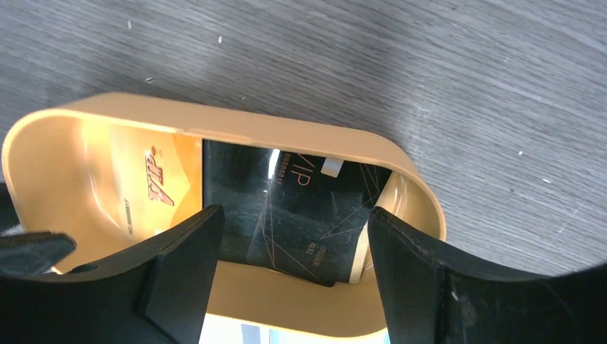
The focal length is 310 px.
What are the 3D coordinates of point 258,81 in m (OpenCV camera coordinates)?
(-0.019, -0.045, 0.146)

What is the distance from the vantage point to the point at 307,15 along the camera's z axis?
0.433ft

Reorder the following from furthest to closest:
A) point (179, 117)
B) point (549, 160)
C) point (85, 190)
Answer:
point (85, 190) > point (549, 160) > point (179, 117)

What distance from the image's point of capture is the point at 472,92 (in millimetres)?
138

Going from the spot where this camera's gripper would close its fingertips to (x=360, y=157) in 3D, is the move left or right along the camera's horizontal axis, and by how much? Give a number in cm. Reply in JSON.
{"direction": "right", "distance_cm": 2.5}

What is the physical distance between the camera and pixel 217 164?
6.20 inches

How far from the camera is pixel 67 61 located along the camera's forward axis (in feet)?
0.498

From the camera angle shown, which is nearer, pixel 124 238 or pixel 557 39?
pixel 557 39

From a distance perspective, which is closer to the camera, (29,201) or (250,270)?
(29,201)

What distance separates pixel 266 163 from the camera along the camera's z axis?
0.155 m

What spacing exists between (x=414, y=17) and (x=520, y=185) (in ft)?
0.324

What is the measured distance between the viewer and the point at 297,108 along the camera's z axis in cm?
15.0

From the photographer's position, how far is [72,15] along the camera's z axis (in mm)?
142

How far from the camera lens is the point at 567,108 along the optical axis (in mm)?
137

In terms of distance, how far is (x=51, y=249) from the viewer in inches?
5.50

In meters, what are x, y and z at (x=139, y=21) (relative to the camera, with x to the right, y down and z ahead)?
(-0.073, -0.070, 0.140)

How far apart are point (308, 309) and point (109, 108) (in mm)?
138

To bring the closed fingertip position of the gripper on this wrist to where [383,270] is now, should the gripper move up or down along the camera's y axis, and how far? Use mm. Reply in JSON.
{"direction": "down", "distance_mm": 20}

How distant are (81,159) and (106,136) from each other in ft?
0.067

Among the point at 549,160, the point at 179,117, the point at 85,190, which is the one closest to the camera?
the point at 179,117

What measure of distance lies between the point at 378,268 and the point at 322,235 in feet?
0.154

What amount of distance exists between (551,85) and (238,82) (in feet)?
0.459

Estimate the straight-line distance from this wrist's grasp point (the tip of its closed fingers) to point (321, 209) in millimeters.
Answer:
22

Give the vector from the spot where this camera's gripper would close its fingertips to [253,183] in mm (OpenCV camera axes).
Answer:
(-21, -14, 12)

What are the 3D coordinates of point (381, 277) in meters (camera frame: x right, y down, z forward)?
(0.034, 0.042, 0.128)

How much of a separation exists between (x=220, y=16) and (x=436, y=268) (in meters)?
0.130

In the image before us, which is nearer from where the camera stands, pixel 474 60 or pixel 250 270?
pixel 474 60
